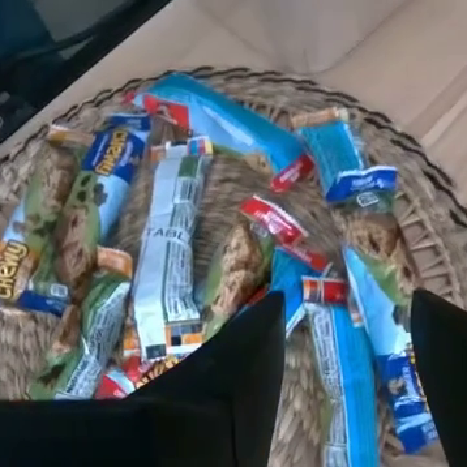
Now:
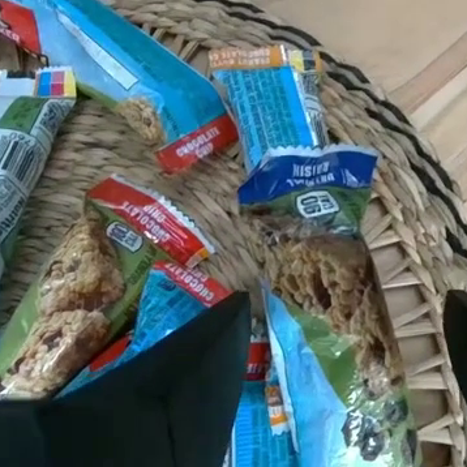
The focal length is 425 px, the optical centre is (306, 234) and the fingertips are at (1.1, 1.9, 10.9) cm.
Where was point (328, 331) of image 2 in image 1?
[380, 264]
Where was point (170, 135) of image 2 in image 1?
[275, 170]
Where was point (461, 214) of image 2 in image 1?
[458, 200]
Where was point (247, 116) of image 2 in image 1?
[320, 154]
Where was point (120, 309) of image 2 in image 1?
[261, 269]
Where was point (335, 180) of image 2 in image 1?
[376, 186]
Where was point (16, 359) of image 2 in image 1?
[216, 296]
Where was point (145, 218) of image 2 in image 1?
[268, 219]
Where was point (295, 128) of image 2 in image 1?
[349, 158]
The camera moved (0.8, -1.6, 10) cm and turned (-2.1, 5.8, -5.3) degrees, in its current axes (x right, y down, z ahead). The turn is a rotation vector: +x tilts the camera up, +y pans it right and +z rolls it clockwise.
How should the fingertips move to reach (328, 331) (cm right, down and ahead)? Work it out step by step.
Match in image 1: (380, 264)
Lens distortion: small
Corrected for the turn = (380, 264) rotated by (2.1, -5.8, 5.3) degrees = (334, 253)
Disparity in y = 253 - 331 = -78 px
Pixels from centre = 253 - 234 = 19 px
Depth = (focal length * move down - pixels from centre * move ahead) / disparity = (425 * (-1.6) - 19 * 10) / (-78) = (-680 - 190) / (-78) = -870 / (-78) = 11.2 cm
Right of the camera = (x - centre x) * depth / focal length = (328 - 306) * 11.2 / 425 = 0.6 cm
Down from the camera = (y - centre y) * depth / focal length = (331 - 234) * 11.2 / 425 = 2.6 cm
From the fingertips = (right, down, depth) - fingertips = (0.6, 2.6, 11.2) - (1.1, 1.9, 10.9) = (-0.5, 0.7, 0.3) cm
Between the fingers? yes
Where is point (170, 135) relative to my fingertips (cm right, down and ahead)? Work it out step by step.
Match in image 1: (275, 170)
Lens distortion: small
Corrected for the turn = (275, 170) rotated by (2.1, -5.8, 5.3) degrees = (238, 148)
Disparity in x = 238 - 170 = 68 px
Pixels from centre = 238 - 306 = -68 px
Depth = (focal length * move right - pixels from centre * move ahead) / disparity = (425 * 0.8 - (-68) * 10) / 68 = (340 - (-680)) / 68 = 1020 / 68 = 15.0 cm
Right of the camera = (x - centre x) * depth / focal length = (170 - 306) * 15.0 / 425 = -4.8 cm
Down from the camera = (y - centre y) * depth / focal length = (135 - 234) * 15.0 / 425 = -3.5 cm
From the fingertips = (right, down, depth) - fingertips = (-4.8, -3.5, 15.0) - (1.1, 1.9, 10.9) = (-5.9, -5.4, 4.1) cm
Between the fingers? no
